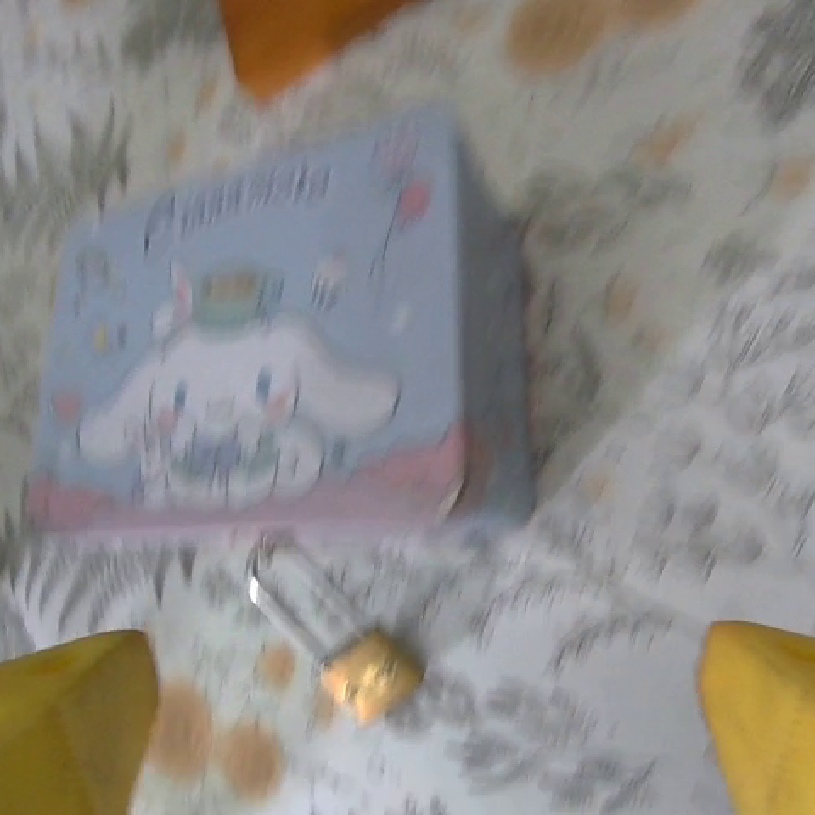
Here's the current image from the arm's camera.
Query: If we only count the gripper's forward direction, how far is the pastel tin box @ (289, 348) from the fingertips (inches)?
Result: 4.9 in
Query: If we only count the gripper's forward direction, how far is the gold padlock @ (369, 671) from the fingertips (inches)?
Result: 4.0 in
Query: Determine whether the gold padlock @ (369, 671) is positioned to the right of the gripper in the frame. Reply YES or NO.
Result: NO
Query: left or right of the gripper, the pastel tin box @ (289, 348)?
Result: left
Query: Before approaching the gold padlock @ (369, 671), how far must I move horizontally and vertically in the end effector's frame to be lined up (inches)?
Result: left 0.7 in, down 4.3 in
